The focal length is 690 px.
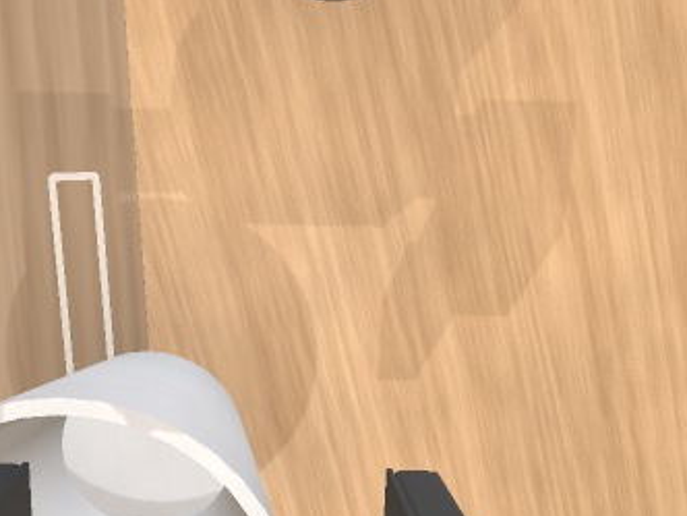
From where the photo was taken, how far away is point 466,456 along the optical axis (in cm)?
20.4

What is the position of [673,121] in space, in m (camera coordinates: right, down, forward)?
(0.087, -0.035, 0.200)

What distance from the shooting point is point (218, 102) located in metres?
0.19

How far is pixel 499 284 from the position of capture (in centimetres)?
20.0

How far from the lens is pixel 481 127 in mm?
195

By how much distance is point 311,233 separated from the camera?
192 mm

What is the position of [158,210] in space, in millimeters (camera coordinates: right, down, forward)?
(-51, -13, 187)

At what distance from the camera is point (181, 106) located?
18.5 centimetres

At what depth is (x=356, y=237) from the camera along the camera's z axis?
194 mm

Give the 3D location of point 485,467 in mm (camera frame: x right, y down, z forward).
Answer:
(42, 62, 205)

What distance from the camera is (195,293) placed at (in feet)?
0.62

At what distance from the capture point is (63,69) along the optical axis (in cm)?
18.1
